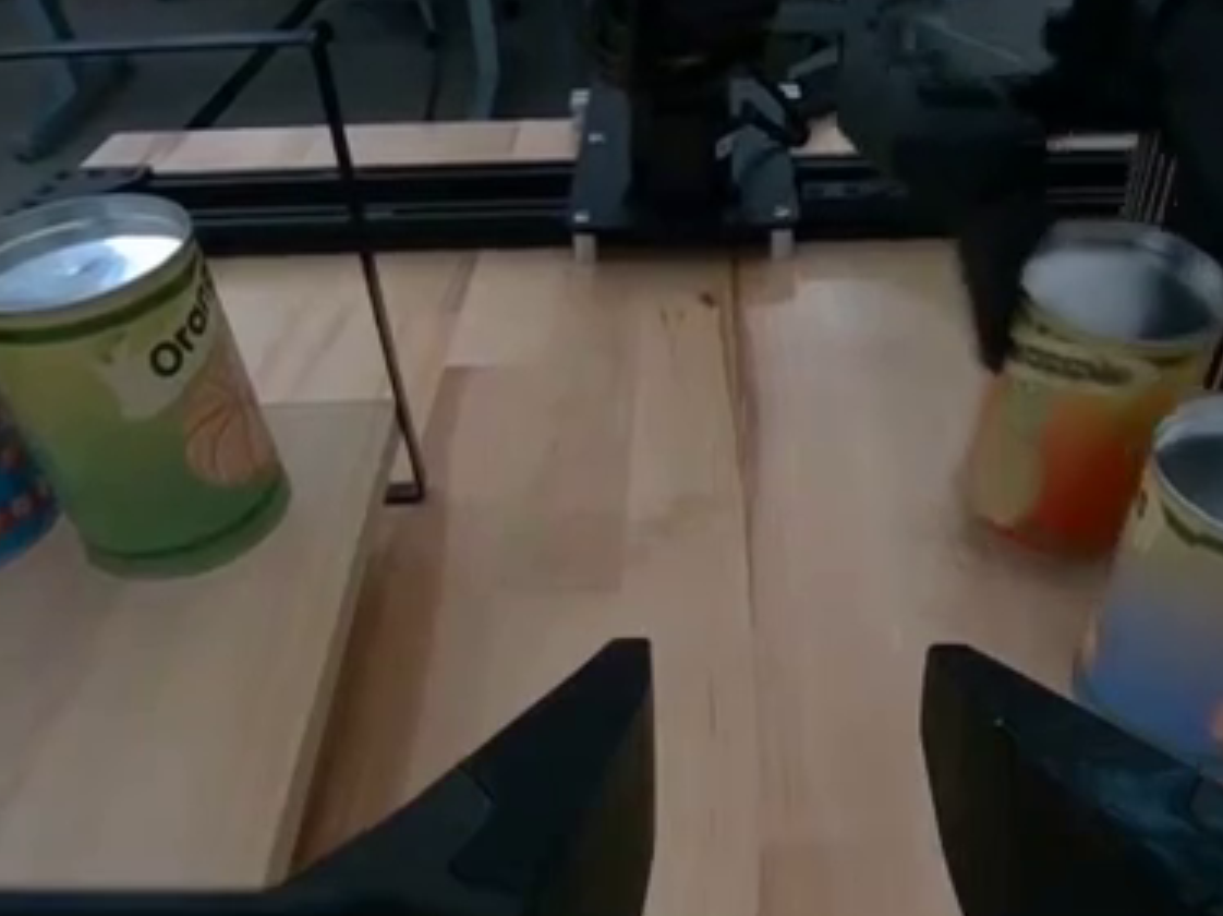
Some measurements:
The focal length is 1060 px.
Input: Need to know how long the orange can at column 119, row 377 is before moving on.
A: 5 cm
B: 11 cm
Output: B
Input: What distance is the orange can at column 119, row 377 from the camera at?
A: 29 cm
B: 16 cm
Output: A
